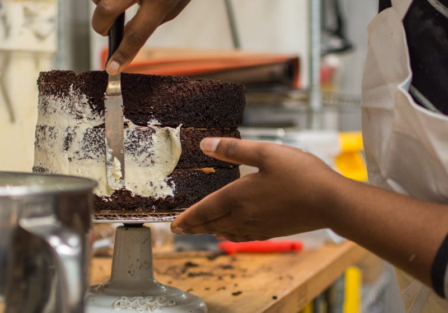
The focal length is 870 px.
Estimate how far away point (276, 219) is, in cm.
77.5
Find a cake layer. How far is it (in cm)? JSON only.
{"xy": [152, 97], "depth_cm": 87.4}
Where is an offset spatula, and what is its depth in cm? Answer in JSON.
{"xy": [114, 115], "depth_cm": 86.0}
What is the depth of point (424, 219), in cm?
74.2
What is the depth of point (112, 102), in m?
0.861
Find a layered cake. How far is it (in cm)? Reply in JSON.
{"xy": [145, 138], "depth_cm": 86.6}
